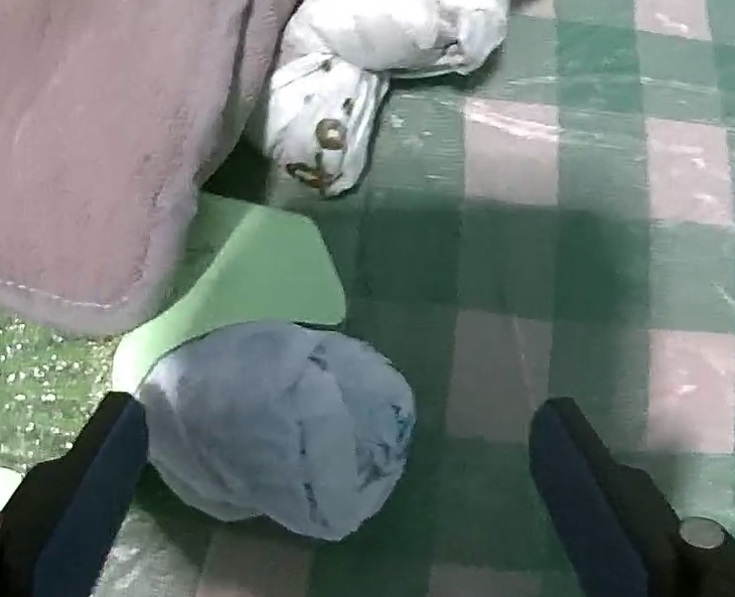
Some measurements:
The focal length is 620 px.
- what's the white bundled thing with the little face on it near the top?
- It looks like a bundled-up white sock with a face design.
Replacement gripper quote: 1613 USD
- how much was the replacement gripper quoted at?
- It was quoted at 1613 USD.
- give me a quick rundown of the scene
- A bluish rolled-up fabric bundle sits between two dark gripper fingers, on a green and pale checkered cover. Behind it are a flat pale green piece, a pinkish cloth with a stitched edge and a white bundle with a face on it. There's also a patch of glittery green at the left.
- What's the depth of the blue sock ball @ 283,424 in this frame?
- It's roughly 112 mm from the lens.
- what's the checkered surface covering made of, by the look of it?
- It looks like shiny plastic or vinyl.
